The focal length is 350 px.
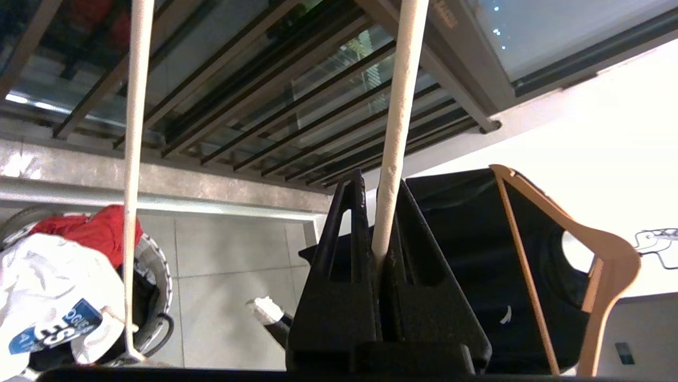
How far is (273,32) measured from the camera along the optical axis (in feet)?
2.329

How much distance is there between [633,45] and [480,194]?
0.746 metres

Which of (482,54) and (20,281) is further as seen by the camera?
(482,54)

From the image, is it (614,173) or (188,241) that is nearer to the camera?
(614,173)

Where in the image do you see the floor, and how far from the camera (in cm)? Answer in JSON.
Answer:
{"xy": [233, 297], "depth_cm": 149.0}

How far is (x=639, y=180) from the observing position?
106.1cm

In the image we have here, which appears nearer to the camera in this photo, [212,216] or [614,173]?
[614,173]

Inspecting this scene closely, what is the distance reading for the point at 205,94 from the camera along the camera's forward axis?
0.870 metres

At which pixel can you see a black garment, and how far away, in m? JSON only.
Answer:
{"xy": [466, 254], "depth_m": 0.806}

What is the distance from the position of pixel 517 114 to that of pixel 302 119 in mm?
788

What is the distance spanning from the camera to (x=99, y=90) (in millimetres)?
723

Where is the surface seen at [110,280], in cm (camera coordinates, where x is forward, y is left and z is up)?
(76.3, 51.2, -18.8)

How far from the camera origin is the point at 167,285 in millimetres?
922

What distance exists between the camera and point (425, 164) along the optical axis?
1.438 metres

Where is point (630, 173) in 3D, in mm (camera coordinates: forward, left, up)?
(1072, -913, 71)

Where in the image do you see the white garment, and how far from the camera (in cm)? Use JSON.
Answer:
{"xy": [53, 286], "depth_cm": 66.5}

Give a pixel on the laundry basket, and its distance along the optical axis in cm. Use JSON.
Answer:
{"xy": [159, 280], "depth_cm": 93.3}

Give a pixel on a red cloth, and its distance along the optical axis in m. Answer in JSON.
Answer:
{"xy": [100, 227], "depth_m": 0.814}

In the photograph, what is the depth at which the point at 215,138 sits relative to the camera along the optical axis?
1.031m

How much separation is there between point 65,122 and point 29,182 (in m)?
0.178

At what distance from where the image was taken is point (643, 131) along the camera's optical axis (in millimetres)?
1049

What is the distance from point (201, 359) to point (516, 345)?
110.6cm
